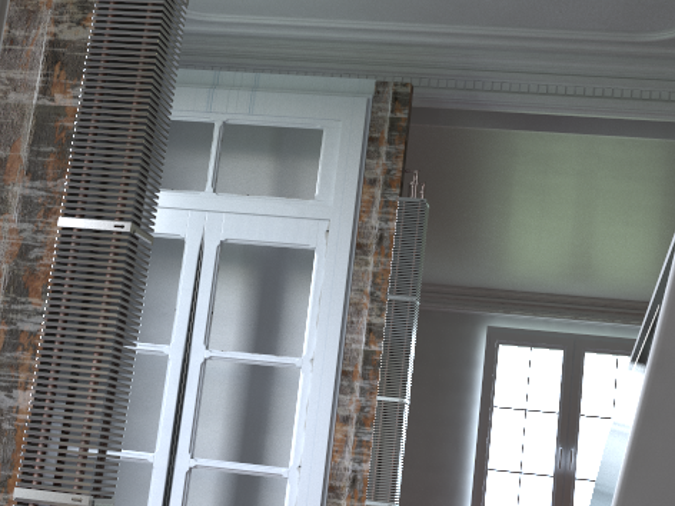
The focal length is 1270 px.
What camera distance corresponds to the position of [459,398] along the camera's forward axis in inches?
450

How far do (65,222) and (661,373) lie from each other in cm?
172

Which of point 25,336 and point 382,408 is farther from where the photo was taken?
point 382,408

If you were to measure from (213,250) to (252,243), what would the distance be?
0.53 ft

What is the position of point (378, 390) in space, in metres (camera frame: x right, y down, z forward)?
(0.16, 0.53, 4.91)

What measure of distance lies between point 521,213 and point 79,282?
21.7 feet

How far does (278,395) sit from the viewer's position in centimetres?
538

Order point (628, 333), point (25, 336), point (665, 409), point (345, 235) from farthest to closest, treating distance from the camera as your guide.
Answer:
1. point (628, 333)
2. point (345, 235)
3. point (25, 336)
4. point (665, 409)

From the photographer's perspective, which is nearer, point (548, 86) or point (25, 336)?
point (25, 336)

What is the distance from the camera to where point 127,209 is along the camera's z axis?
188cm

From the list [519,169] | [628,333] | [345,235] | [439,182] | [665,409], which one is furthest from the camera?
[628,333]

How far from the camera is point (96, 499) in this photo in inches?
72.2

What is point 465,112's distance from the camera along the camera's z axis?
5.72 metres

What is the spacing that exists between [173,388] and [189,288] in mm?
408

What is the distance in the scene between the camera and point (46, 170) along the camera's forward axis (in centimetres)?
195

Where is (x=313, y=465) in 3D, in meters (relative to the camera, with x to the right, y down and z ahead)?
(-0.09, 0.82, 4.93)

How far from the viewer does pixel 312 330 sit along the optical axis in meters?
5.04

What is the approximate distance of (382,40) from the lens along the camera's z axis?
529cm

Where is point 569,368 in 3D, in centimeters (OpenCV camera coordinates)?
(206, 102, 1116)

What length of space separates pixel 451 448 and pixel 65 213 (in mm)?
9722

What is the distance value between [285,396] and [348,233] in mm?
789

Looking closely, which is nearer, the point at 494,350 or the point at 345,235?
the point at 345,235

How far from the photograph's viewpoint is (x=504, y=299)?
37.5 feet
